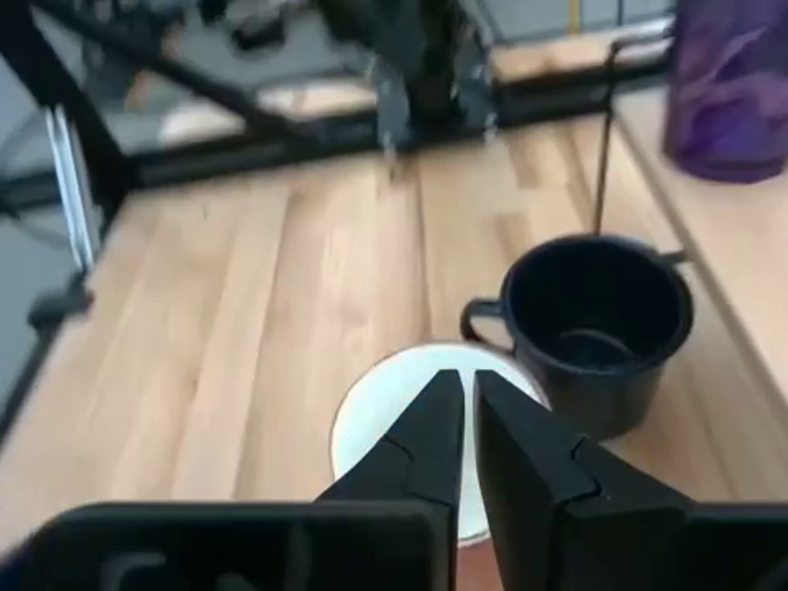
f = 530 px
If the robot picked up the dark mug, it would carry it to the purple tumbler by moving it to the right in the frame.
the depth move for the purple tumbler to reach the dark mug, relative to the camera, is farther
For the purple tumbler versus the dark mug in the camera frame, the vertical direction is up.
